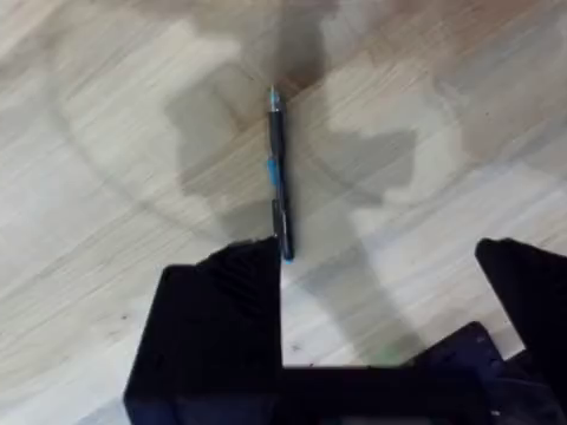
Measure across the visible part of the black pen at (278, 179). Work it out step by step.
Actual span ≈ 14.3 cm
Opposite edges: (272, 87), (284, 259)
Apparent span = √((284 − 272)² + (259 − 87)²) = 172 px
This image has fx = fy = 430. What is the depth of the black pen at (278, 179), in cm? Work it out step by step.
Depth = focal length × actual span ÷ apparent span = 430 × 14.3 ÷ 172 = 35.8 cm
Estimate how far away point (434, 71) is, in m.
0.341
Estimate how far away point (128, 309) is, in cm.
37.8
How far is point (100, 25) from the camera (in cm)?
30.0
